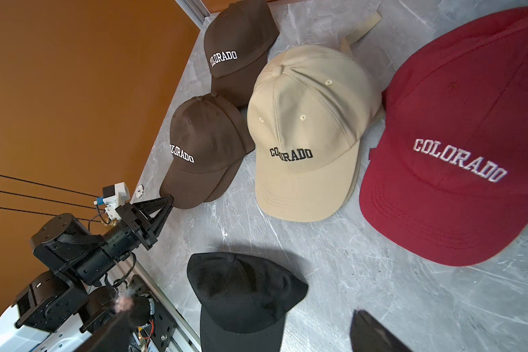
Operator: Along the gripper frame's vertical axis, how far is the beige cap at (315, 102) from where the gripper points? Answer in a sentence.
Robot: The up/down move of the end effector in its own frame that lines it up with the beige cap at (315, 102) is 5.7 cm up.
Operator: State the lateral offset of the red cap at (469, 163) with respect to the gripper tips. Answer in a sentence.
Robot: The left/right displacement of the red cap at (469, 163) relative to the tool tip is 22.6 cm right.
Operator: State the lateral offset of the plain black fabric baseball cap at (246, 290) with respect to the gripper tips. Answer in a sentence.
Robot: The left/right displacement of the plain black fabric baseball cap at (246, 290) relative to the tool tip is 0.7 cm right.
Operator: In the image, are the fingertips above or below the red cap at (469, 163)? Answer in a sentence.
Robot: In the image, the fingertips are below the red cap at (469, 163).
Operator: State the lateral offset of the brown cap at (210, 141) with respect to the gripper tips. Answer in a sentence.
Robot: The left/right displacement of the brown cap at (210, 141) relative to the tool tip is 6.0 cm left.
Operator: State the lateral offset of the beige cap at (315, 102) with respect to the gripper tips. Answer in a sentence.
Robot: The left/right displacement of the beige cap at (315, 102) relative to the tool tip is 10.0 cm right.
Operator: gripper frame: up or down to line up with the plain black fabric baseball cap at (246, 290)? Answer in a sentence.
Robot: To aim directly at the plain black fabric baseball cap at (246, 290), the end effector must shift, in its own frame, down.
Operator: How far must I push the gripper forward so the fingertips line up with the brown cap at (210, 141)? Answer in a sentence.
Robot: The axial distance from the jaws to the brown cap at (210, 141) is 36.7 cm.
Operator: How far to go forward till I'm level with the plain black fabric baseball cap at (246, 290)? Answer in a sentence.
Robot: The axial distance from the jaws to the plain black fabric baseball cap at (246, 290) is 18.3 cm.
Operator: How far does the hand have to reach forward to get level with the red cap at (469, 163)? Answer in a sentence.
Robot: Only counting the approach direction, the red cap at (469, 163) is forward of the fingertip plane by 15.2 cm.
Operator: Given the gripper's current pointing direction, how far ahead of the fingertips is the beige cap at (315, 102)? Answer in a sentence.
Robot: To be level with the beige cap at (315, 102), the gripper must still advance 26.6 cm.
